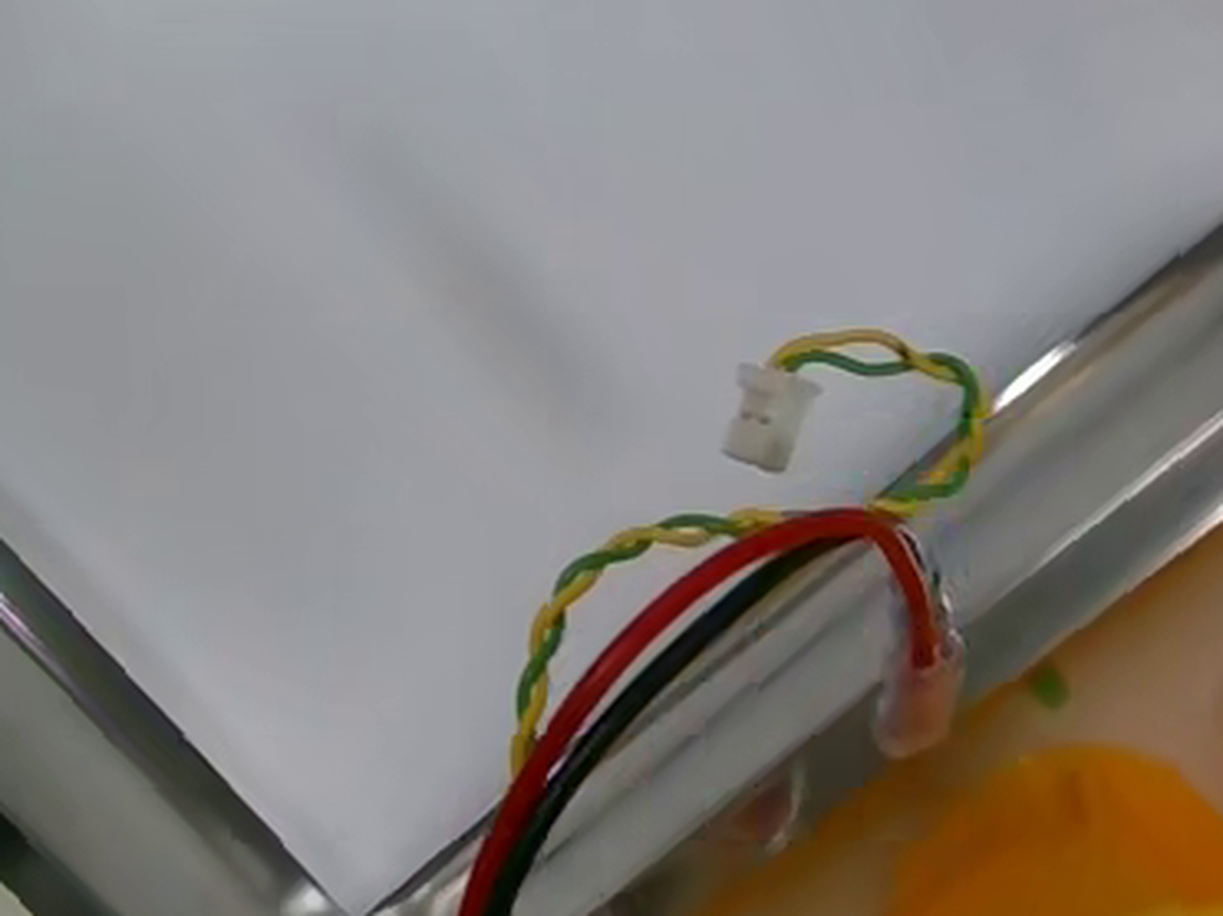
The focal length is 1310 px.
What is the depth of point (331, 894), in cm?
23.4
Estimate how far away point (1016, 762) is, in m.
0.210
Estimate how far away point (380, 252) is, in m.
0.205
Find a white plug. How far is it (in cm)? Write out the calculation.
Location: (773, 410)
Opposite edges: (746, 464), (784, 369)
Size in pixels = √((784 − 746)² + (464 − 369)²) = 102 px
True size ≈ 1.6 cm
Distance = focal length × true size / size in pixels = 1310 × 1.6 / 102 = 20.5 cm
